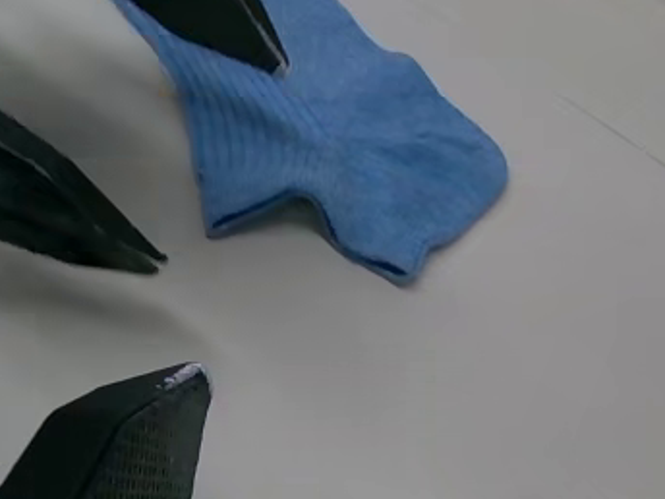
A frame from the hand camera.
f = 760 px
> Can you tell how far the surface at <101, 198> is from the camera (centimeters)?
15.7
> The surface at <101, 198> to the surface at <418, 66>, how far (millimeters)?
146
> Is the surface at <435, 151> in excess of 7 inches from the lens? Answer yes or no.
yes
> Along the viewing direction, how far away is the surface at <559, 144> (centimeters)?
26.7
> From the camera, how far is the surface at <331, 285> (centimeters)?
20.0
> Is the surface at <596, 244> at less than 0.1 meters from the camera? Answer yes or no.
no
